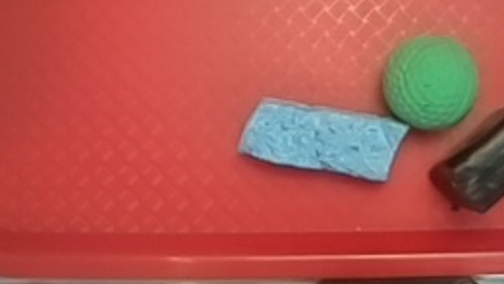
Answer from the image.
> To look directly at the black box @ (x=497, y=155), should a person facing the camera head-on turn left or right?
Left.
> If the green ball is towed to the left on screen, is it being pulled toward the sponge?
Yes.
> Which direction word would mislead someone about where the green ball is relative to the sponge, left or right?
Left.
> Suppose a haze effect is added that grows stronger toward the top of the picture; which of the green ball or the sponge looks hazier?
The green ball.
